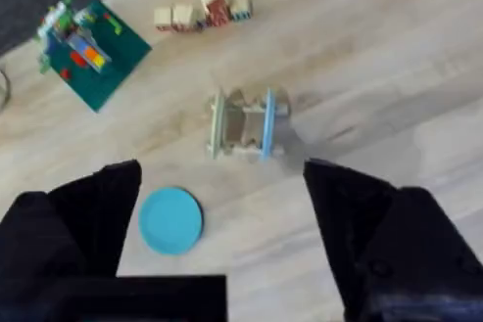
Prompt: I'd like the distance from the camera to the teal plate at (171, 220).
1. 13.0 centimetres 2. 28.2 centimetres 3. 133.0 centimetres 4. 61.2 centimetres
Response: 4. 61.2 centimetres

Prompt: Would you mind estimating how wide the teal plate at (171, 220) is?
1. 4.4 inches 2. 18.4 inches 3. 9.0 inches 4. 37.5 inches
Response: 1. 4.4 inches

